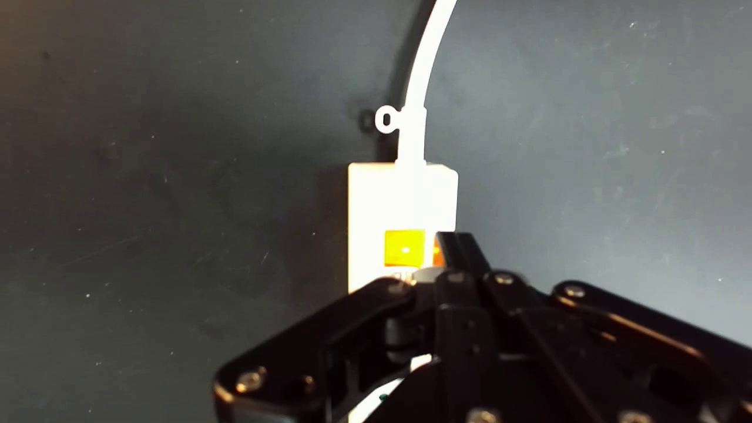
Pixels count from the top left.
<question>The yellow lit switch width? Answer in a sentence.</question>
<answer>A grasp on the yellow lit switch requires a jaw opening of about 1.9 centimetres.</answer>
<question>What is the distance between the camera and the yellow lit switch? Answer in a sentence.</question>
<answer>The distance from the camera to the yellow lit switch is 21.0 centimetres.</answer>
